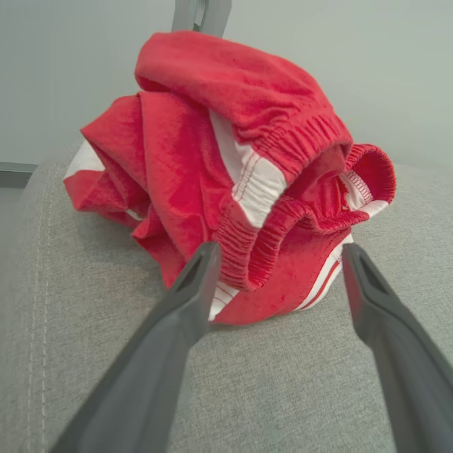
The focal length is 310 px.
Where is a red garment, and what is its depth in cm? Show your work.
Location: (220, 159)
Edge pixels: (161, 269), (305, 73)
Apparent size = √((305 − 161)² + (269 − 73)²) = 243 px
Actual size ≈ 11.9 cm
Depth = focal length × actual size ÷ apparent size = 310 × 11.9 ÷ 243 = 15.2 cm
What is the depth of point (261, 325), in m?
0.205
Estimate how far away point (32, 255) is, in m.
0.221
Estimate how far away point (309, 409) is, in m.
0.180
